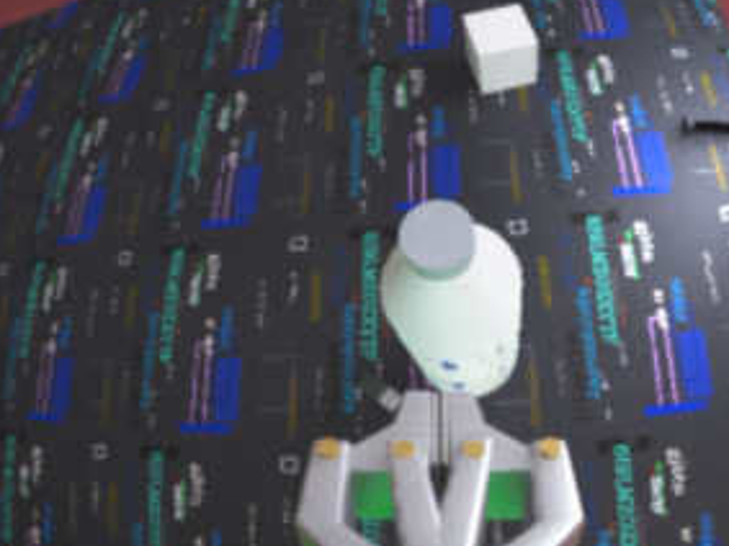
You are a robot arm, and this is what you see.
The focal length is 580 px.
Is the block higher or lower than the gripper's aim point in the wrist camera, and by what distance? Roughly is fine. Approximately 46 mm up.
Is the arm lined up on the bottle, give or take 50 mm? yes
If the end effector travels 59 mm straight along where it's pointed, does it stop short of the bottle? yes
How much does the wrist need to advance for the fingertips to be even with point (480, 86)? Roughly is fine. Looks like 385 mm.
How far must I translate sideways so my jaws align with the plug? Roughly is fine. 41 mm left to line up with the plug.
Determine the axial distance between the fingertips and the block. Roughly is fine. Around 361 mm to go.
